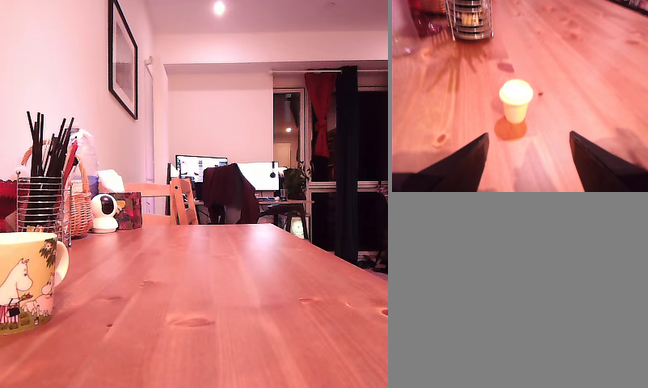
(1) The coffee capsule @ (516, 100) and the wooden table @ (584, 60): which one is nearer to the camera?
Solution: The coffee capsule
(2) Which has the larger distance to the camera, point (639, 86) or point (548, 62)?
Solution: Point (548, 62)
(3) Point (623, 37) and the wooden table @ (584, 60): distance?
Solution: 185 mm
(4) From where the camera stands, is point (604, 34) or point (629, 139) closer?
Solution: Point (629, 139)
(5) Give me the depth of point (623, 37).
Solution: 450 mm
